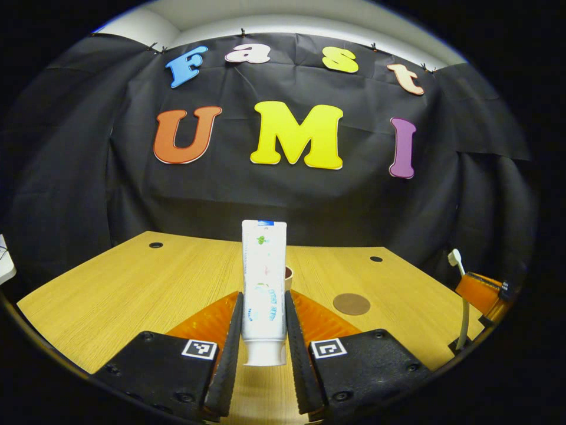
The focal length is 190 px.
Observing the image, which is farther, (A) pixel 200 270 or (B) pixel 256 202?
(B) pixel 256 202

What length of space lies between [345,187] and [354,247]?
28.1 centimetres

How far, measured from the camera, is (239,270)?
0.47m

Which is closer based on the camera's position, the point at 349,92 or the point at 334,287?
the point at 334,287

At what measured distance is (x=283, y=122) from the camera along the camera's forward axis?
617mm

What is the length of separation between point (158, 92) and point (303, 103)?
2.165ft

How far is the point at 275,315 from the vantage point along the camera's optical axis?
11.1 centimetres

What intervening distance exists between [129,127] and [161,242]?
0.59m

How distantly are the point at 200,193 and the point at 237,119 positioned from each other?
347mm

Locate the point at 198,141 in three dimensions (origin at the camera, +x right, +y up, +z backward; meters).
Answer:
(-0.308, 0.308, -0.611)

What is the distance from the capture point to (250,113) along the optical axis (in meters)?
0.61

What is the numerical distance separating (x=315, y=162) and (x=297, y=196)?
15.6cm

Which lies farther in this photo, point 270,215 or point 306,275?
point 270,215

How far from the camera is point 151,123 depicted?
1.866ft

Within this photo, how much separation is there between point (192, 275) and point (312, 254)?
40.2 centimetres

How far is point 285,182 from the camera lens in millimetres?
649

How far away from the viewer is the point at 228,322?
9.5 centimetres

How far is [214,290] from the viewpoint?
362 millimetres

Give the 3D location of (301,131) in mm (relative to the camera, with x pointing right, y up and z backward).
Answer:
(73, 333, -624)

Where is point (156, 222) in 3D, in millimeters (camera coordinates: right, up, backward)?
(-519, -42, -651)

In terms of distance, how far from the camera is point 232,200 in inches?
25.44
